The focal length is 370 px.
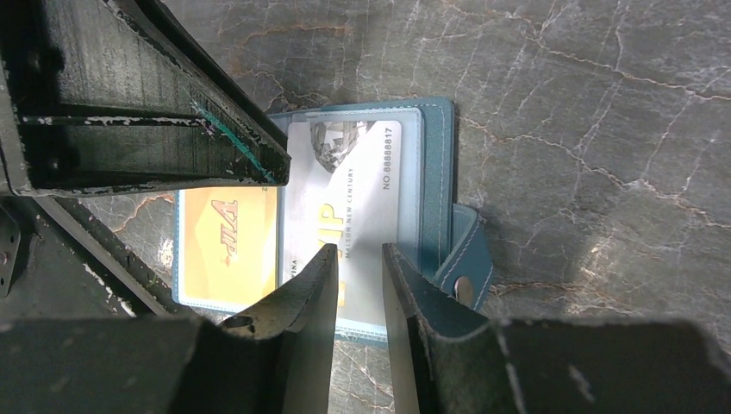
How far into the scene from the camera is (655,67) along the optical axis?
4.62 inches

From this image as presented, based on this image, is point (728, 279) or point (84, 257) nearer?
point (728, 279)

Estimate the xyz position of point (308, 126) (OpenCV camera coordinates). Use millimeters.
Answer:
(-25, -37, 166)

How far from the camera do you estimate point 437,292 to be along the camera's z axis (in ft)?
0.31

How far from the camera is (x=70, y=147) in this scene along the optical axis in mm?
118

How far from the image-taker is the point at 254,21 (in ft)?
0.62

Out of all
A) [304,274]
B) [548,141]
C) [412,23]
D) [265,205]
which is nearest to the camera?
[304,274]

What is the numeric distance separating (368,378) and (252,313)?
10.5 centimetres

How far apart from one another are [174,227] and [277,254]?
0.238 feet

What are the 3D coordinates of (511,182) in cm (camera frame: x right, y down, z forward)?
(5.5, -1.0, 13.7)

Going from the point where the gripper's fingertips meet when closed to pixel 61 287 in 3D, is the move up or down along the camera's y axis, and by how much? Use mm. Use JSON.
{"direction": "down", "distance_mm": 42}

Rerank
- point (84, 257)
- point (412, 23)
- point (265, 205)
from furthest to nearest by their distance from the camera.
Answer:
point (84, 257)
point (265, 205)
point (412, 23)

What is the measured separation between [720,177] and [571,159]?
4.0 centimetres

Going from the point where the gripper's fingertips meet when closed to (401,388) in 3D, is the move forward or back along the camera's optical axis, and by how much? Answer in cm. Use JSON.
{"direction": "back", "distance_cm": 6.4}

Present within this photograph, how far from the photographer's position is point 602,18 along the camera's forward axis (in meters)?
0.12

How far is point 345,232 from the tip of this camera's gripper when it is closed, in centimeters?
1.4

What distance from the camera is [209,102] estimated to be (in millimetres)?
127

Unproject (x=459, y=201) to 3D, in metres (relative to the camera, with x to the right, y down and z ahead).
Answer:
(0.037, -0.003, 0.146)

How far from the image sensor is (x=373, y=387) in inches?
6.50

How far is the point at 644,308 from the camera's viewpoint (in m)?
0.12

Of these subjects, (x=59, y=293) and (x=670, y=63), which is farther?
(x=59, y=293)

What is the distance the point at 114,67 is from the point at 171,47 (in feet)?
0.06

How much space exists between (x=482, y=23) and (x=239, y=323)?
0.13 m

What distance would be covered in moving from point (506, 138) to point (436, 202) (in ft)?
0.11

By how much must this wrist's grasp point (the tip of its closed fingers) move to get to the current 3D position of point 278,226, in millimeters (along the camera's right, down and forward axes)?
(-39, -9, 23)

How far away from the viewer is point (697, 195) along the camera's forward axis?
0.373ft

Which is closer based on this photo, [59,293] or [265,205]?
[265,205]
